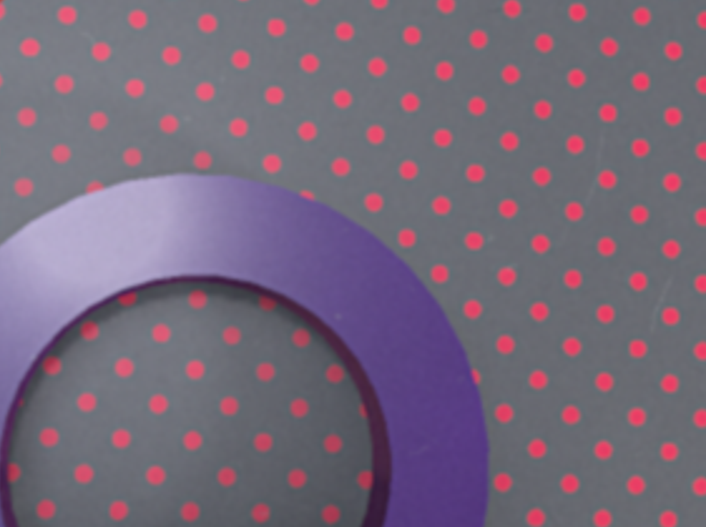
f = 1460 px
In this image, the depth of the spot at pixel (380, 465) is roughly 29.9 centimetres.
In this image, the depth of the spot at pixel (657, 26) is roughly 32.7 centimetres.
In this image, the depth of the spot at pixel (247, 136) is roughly 31.2 centimetres.
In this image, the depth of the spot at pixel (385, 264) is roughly 28.9 centimetres.
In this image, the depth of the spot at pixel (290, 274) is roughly 28.7 centimetres.
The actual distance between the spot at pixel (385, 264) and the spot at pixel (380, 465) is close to 4.2 centimetres.
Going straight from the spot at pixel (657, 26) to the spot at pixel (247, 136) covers 9.5 centimetres.
